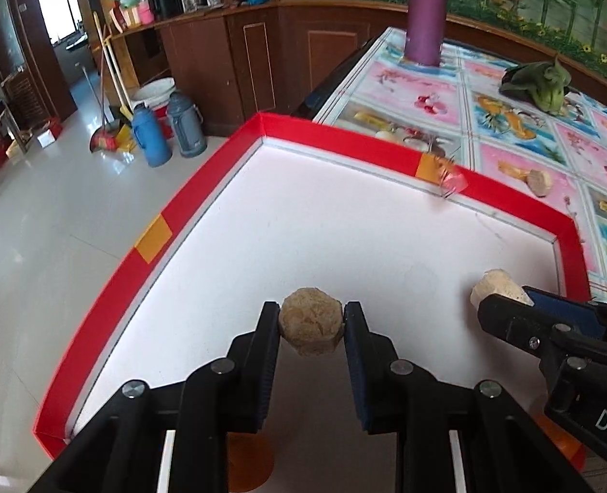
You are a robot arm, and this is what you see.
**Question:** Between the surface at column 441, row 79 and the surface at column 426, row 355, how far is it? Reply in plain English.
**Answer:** The real-world distance between the surface at column 426, row 355 and the surface at column 441, row 79 is approximately 387 millimeters.

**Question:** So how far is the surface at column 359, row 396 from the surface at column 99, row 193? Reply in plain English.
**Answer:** The surface at column 359, row 396 and the surface at column 99, row 193 sit about 1784 millimeters from each other.

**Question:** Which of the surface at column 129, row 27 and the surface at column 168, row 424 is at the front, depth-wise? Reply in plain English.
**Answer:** Measured from the camera, the closer of the surface at column 129, row 27 and the surface at column 168, row 424 is the surface at column 168, row 424.

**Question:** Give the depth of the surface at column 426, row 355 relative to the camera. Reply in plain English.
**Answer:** Along the camera's viewing axis, the surface at column 426, row 355 is 132 millimeters out.

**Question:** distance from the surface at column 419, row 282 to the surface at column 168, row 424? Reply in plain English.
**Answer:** Between the surface at column 419, row 282 and the surface at column 168, row 424, the distance is 141 millimeters.

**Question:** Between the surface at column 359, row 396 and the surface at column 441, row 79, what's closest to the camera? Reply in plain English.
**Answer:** Between the surface at column 359, row 396 and the surface at column 441, row 79, the one that comes first in depth is the surface at column 359, row 396.

